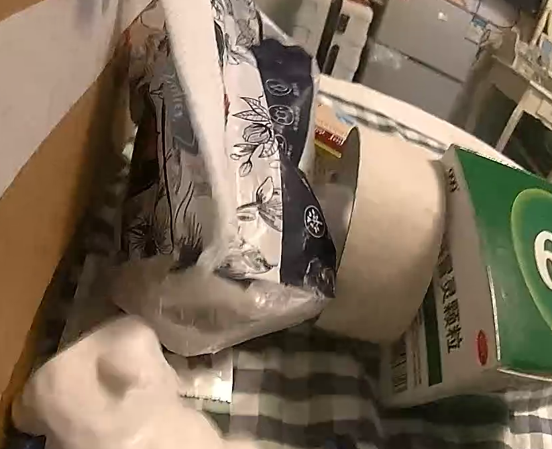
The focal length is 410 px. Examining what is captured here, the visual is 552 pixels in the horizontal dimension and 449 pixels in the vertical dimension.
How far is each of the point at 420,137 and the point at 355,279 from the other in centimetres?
24.3

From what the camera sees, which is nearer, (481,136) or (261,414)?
(261,414)

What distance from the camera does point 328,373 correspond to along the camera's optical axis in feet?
0.500

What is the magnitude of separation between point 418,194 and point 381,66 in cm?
148.7

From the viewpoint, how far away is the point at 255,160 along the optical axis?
125mm

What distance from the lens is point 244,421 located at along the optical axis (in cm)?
12.9

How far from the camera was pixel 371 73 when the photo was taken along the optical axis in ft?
4.816

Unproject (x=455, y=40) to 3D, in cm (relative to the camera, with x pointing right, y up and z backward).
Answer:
(70.5, 72.7, -136.3)

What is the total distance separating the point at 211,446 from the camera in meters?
0.096

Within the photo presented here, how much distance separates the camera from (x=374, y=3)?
4.449 feet

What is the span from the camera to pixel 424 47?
139.3cm

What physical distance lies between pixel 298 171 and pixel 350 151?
0.089 feet

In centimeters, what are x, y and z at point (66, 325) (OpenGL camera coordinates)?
(-7.4, -3.4, -13.0)

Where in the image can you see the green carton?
(540, 272)

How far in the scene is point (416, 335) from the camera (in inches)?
5.54

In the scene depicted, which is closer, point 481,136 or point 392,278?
point 392,278

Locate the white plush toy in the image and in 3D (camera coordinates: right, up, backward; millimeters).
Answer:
[142, 446], at (-31, -52, -84)

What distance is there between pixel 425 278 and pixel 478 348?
3.1 cm

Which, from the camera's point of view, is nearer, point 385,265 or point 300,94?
point 385,265
